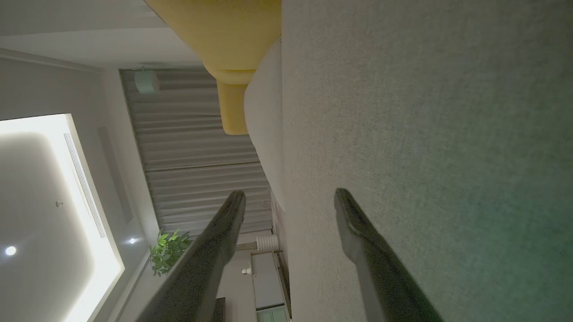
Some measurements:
What's the camera depth reading for pixel (245, 241)? (Unit: centimeters)

Approx. 402 centimeters

Determine whether pixel (83, 188) is positioned farther from the camera than pixel (457, 235). (yes/no)

Yes

Please determine how far apart pixel (245, 241) and pixel (131, 185) are. (Unit: centimeters)

Approx. 211 centimeters

Is distance camera to pixel (131, 185) smaller than 900 centimeters? (yes/no)

Yes

Pixel (458, 98) — depth? (Unit: centimeters)

Approx. 9 centimeters

